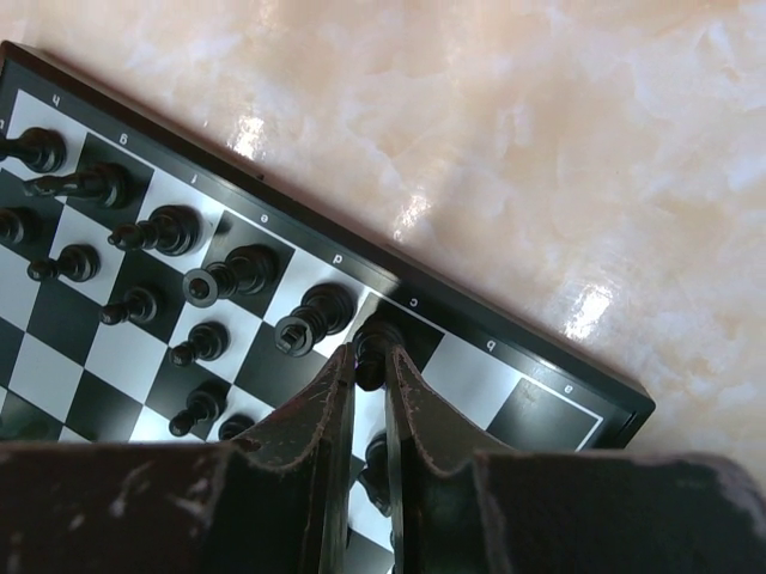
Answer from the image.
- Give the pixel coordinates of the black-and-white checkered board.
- (449, 323)
